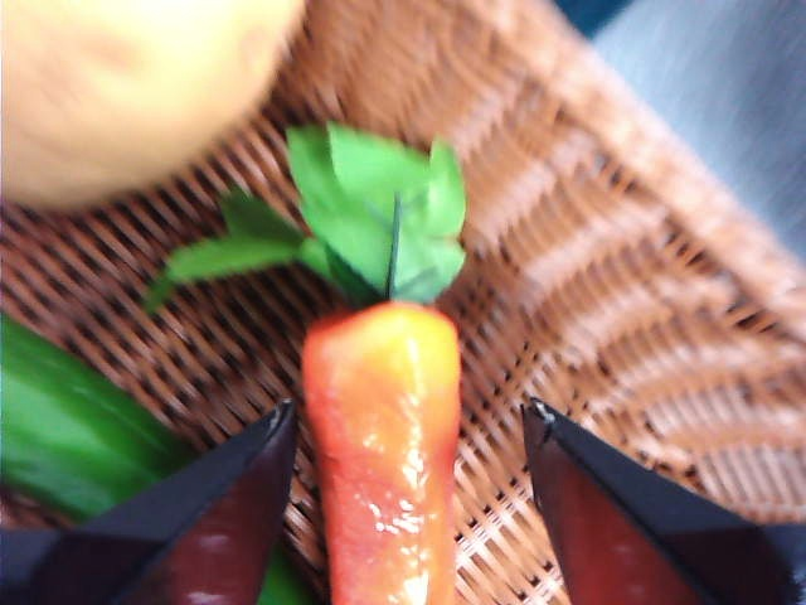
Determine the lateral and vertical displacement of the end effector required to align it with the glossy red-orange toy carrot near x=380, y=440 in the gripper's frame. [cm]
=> 0.7 to the left; 0.1 down
